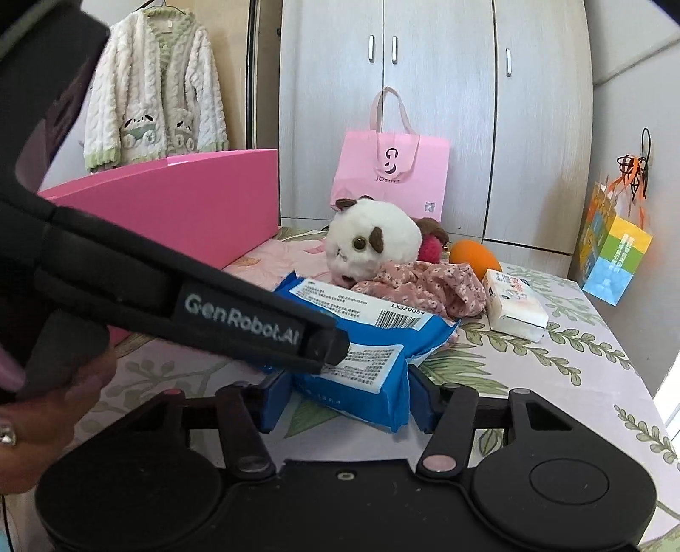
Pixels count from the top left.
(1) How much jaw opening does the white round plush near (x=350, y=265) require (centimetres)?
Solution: about 5.3 cm
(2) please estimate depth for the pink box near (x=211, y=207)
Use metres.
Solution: about 0.260 m
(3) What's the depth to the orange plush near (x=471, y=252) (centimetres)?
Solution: about 27.9 cm
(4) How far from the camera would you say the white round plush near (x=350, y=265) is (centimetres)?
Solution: about 24.2 cm
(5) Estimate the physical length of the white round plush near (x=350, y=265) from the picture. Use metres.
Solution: about 0.078 m
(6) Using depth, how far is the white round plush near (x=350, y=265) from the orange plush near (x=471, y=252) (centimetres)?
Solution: about 12.1 cm
